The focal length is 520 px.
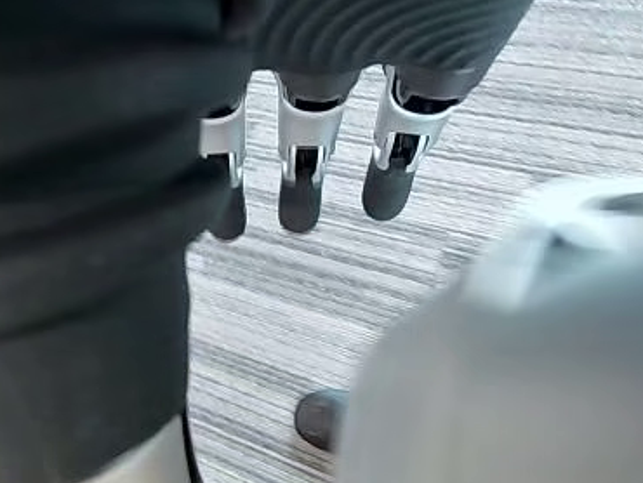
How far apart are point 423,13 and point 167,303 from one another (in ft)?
0.194

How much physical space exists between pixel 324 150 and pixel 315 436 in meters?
0.411

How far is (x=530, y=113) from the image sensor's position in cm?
56.8

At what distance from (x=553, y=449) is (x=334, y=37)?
7.5cm

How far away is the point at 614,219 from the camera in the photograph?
13.0 cm

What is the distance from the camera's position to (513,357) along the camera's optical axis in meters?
0.096

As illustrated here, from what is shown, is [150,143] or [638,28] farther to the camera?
[638,28]

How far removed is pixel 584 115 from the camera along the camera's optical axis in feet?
1.829

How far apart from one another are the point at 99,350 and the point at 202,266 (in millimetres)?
560

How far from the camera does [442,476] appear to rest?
0.317ft

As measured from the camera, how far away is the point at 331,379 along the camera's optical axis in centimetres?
54.4

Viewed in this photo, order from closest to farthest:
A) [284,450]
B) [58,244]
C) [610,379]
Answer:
[58,244] → [610,379] → [284,450]

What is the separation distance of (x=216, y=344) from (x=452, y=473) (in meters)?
0.506

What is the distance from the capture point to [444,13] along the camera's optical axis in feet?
0.284

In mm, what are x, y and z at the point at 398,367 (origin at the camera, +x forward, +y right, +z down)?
(118, 17, 28)

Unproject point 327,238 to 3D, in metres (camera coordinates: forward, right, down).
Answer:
(0.580, 0.006, -0.002)

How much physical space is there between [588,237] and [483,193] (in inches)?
16.72

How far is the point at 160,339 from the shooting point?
2.31 inches

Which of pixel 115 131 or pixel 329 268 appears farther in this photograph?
pixel 329 268

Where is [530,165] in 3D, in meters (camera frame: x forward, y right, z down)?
(0.556, 0.204, -0.073)

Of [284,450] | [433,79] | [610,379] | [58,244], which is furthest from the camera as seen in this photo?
[284,450]

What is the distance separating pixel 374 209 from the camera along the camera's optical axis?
0.660 ft

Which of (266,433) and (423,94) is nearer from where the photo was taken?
(423,94)
